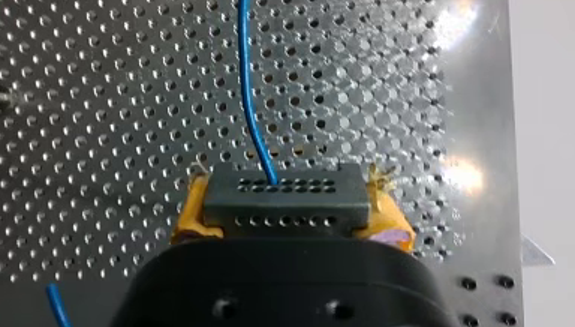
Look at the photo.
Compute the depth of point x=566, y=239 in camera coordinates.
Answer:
38.8 cm
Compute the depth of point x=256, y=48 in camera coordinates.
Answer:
37.7 cm
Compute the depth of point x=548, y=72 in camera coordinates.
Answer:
38.1 cm
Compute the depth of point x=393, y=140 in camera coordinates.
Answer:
38.4 cm
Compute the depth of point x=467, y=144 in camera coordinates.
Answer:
37.9 cm
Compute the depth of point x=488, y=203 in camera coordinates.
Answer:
37.9 cm
